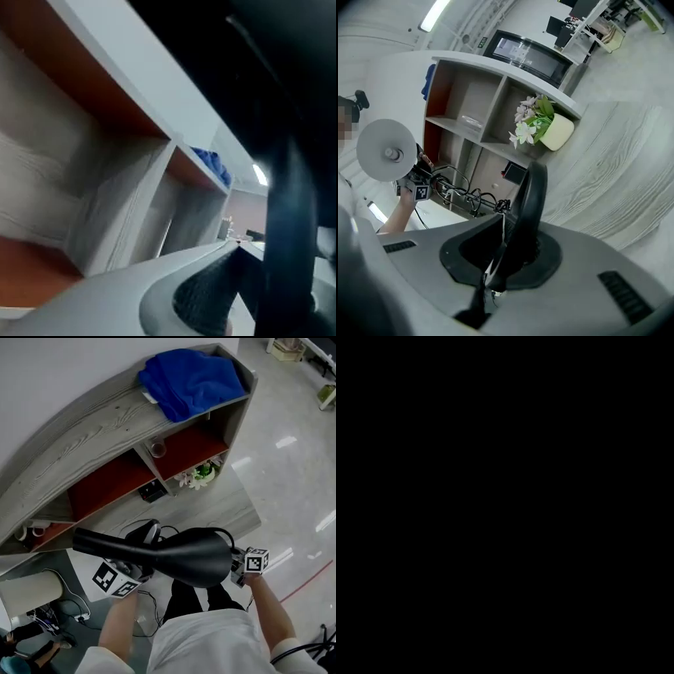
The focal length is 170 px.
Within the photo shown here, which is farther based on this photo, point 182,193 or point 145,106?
point 182,193

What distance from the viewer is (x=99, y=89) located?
0.540ft

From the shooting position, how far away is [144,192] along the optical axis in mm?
209

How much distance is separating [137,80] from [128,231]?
26.5cm

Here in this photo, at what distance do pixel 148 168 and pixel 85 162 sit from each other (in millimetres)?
115

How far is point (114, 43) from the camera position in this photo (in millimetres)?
271

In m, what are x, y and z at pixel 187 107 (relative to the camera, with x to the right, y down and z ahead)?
(0.048, -0.163, 0.458)

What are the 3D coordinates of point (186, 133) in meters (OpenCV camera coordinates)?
(0.046, -0.095, 0.474)

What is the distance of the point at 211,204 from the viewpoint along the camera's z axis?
1.385 feet

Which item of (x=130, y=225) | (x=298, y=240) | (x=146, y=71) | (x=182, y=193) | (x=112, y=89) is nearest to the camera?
(x=298, y=240)

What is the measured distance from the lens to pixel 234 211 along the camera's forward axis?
4.86 m

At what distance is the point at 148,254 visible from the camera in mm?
422

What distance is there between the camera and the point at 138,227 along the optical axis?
0.20 m

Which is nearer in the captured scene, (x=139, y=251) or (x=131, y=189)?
(x=131, y=189)

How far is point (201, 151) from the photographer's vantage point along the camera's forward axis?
29.4 centimetres

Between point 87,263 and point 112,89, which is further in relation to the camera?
point 87,263

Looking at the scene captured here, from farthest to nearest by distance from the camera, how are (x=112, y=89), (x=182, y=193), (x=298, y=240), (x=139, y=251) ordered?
1. (x=182, y=193)
2. (x=139, y=251)
3. (x=112, y=89)
4. (x=298, y=240)

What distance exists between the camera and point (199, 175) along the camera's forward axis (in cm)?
31.4

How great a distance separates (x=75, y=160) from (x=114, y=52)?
18.4 cm

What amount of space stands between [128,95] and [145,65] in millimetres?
225

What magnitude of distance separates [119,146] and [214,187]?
0.21m

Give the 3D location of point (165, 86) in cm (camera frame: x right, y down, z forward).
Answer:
(-1.4, -18.1, 38.1)

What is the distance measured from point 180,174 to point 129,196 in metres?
0.17
